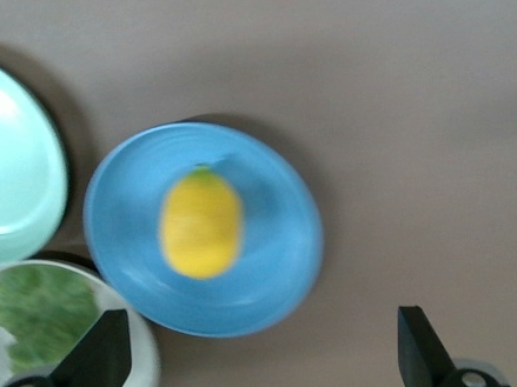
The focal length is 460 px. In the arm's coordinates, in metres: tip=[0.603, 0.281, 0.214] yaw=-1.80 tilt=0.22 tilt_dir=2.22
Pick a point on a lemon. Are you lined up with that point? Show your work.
Lemon: at (201, 212)
Going straight down, the gripper lands at: (317, 146)
Gap right in the picture ≈ -0.085 m
Gap up in the picture ≈ -0.041 m
Picture right, in the arm's axes = (cos(yaw), sin(yaw)) = (cos(-1.80), sin(-1.80)) = (-0.227, -0.974)
Picture up, in the arm's axes = (-sin(yaw), cos(yaw)) = (0.974, -0.227)
Move = gap right × picture right + gap up × picture up = -0.085 × (-0.227, -0.974) + (-0.041) × (0.974, -0.227) = (-0.021, 0.092) m
Target = tip + move = (0.603, 0.281) + (-0.021, 0.092) = (0.582, 0.373) m
Length of the move = √((-0.021)² + 0.092²) = 0.094 m
Lined up (within 0.02 m)? 0.094 ≥ 0.02, so no
